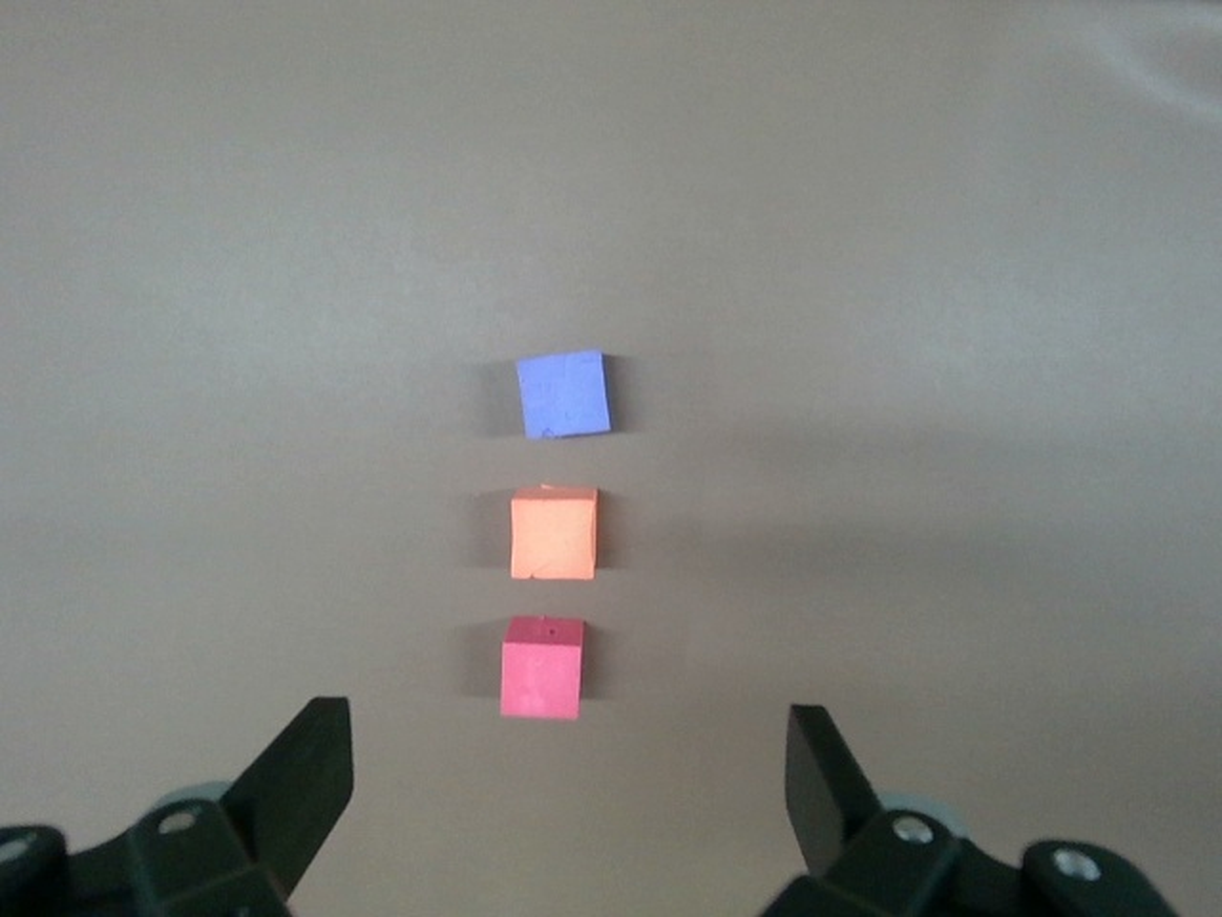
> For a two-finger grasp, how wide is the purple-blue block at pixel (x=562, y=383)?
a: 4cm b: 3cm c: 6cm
c
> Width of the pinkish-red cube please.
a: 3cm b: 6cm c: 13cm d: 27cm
b
